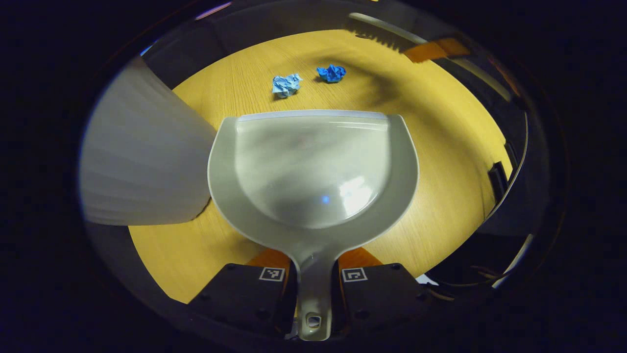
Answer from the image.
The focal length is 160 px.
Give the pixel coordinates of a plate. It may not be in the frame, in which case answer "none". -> none
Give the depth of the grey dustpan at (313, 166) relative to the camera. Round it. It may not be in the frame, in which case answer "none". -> 16 cm
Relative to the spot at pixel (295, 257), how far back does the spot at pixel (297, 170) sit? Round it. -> 6 cm
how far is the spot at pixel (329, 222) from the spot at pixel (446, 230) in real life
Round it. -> 19 cm
